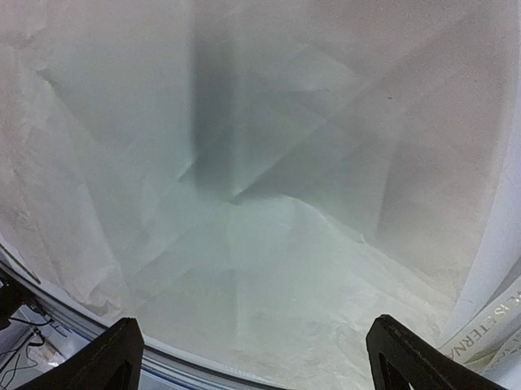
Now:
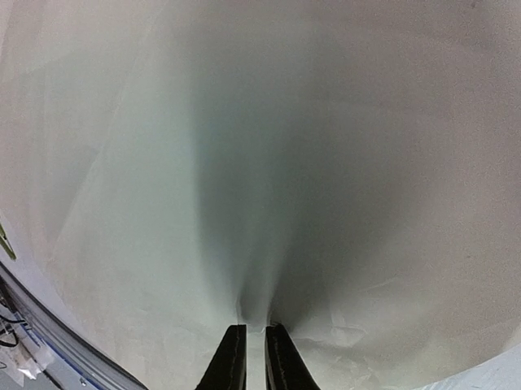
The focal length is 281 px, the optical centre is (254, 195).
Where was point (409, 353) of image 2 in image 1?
[211, 313]
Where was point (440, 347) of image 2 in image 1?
[220, 312]
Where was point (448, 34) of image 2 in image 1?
[169, 224]
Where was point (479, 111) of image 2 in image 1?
[184, 244]
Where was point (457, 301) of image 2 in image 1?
[211, 296]
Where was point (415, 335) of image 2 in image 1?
[207, 306]
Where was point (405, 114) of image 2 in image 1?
[166, 244]
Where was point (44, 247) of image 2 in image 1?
[68, 273]
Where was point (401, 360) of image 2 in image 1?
[210, 316]
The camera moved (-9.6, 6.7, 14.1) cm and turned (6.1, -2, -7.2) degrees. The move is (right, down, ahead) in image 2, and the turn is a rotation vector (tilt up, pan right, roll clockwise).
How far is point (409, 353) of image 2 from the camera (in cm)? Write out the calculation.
Match in image 1: (211, 313)
Lens distortion: too large to triangulate
Depth by eye ≈ 7.4 cm
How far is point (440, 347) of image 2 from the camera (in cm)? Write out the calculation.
Match in image 1: (220, 312)
Lens distortion: too large to triangulate
Depth by eye ≈ 6.9 cm
